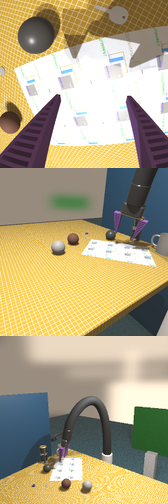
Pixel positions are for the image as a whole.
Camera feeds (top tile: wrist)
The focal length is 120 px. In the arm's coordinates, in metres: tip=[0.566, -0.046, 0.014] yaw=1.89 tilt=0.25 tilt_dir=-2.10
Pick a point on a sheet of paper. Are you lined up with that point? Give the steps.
Sheet of paper: pixel (105, 86)
Spot straight below the gripper: (100, 81)
Gap right in the image ≈ 0.009 m
Gap up in the image ≈ -0.007 m
Image right, in the arm's axes = (cos(yaw), sin(yaw)) = (cos(1.89), sin(1.89)) = (-0.314, 0.949)
Image up, in the arm's axes = (-sin(yaw), cos(yaw)) = (-0.949, -0.314)
Move = gap right × image right + gap up × image up = 0.009 × (-0.314, 0.949) + (-0.007) × (-0.949, -0.314) = (0.004, 0.011) m
Target = tip + move = (0.566, -0.046) + (0.004, 0.011) = (0.570, -0.035) m
Length of the move = √(0.004² + 0.011²) = 0.012 m
Lined up (within 0.02 m)? 0.012 < 0.02, so yes
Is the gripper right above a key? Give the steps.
Key: pixel (115, 13)
Spot straight below the gripper: (100, 81)
Gap right in the image ≈ 0.020 m
Gap up in the image ≈ 0.105 m
Image right, in the arm's axes = (cos(yaw), sin(yaw)) = (cos(1.89), sin(1.89)) = (-0.314, 0.949)
Image up, in the arm's axes = (-sin(yaw), cos(yaw)) = (-0.949, -0.314)
Move = gap right × image right + gap up × image up = 0.020 × (-0.314, 0.949) + 0.105 × (-0.949, -0.314) = (-0.106, -0.014) m
Target = tip + move = (0.566, -0.046) + (-0.106, -0.014) = (0.460, -0.060) m
Length of the move = √((-0.106)² + (-0.014)²) = 0.107 m
Lined up (within 0.02 m)? 0.107 ≥ 0.02, so no
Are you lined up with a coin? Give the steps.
Coin: pixel (2, 71)
Spot straight below the gripper: (100, 81)
Gap right in the image ≈ -0.222 m
Gap up in the image ≈ 0.009 m
Image right, in the arm's axes = (cos(yaw), sin(yaw)) = (cos(1.89), sin(1.89)) = (-0.314, 0.949)
Image up, in the arm's axes = (-sin(yaw), cos(yaw)) = (-0.949, -0.314)
Move = gap right × image right + gap up × image up = -0.222 × (-0.314, 0.949) + 0.009 × (-0.949, -0.314) = (0.061, -0.214) m
Target = tip + move = (0.566, -0.046) + (0.061, -0.214) = (0.627, -0.260) m
Length of the move = √(0.061² + (-0.214)²) = 0.223 m
Lined up (within 0.02 m)? 0.223 ≥ 0.02, so no
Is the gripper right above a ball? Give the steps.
Ball: pixel (36, 35)
Spot straight below the gripper: (100, 81)
Gap right in the image ≈ -0.076 m
Gap up in the image ≈ 0.075 m
Image right, in the arm's axes = (cos(yaw), sin(yaw)) = (cos(1.89), sin(1.89)) = (-0.314, 0.949)
Image up, in the arm's axes = (-sin(yaw), cos(yaw)) = (-0.949, -0.314)
Move = gap right × image right + gap up × image up = -0.076 × (-0.314, 0.949) + 0.075 × (-0.949, -0.314) = (-0.047, -0.096) m
Target = tip + move = (0.566, -0.046) + (-0.047, -0.096) = (0.519, -0.142) m
Length of the move = √((-0.047)² + (-0.096)²) = 0.107 m
Lined up (within 0.02 m)? 0.107 ≥ 0.02, so no
